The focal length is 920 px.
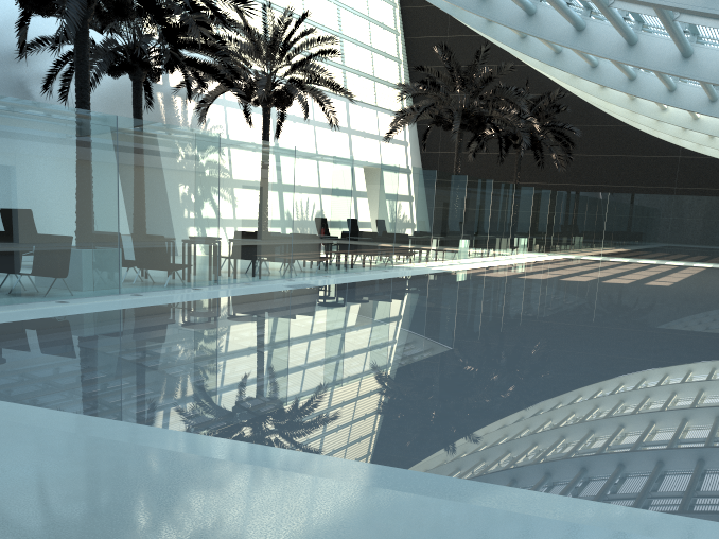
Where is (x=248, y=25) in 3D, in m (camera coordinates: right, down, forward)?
(-2.88, -6.13, 25.65)

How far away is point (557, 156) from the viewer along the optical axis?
129 feet

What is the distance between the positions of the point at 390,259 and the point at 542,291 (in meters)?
5.47

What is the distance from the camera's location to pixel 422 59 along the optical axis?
45216 millimetres

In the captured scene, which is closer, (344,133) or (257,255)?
(257,255)

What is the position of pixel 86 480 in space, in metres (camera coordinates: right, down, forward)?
(-1.45, 1.10, 4.75)

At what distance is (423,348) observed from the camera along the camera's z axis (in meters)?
10.7

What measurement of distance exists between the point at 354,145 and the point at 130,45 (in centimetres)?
1728

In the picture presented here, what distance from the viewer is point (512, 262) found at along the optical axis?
32.8 metres

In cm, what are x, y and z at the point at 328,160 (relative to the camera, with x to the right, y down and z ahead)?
(-69, -230, 2108)

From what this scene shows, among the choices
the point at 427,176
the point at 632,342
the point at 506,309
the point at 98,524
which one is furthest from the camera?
the point at 427,176

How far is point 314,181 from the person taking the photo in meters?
20.5

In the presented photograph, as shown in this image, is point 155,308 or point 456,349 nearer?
point 456,349

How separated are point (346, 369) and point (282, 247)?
10642mm

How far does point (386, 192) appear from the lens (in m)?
24.2

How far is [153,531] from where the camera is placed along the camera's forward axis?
403 cm

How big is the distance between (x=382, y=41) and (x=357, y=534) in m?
40.2

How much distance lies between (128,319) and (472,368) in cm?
485

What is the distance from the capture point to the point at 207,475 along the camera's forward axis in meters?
4.95

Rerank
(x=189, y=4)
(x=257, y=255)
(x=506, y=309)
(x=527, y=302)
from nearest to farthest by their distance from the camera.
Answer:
(x=189, y=4) → (x=506, y=309) → (x=527, y=302) → (x=257, y=255)

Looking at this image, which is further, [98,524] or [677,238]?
[677,238]

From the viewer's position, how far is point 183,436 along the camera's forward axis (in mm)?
5955

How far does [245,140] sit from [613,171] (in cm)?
2730
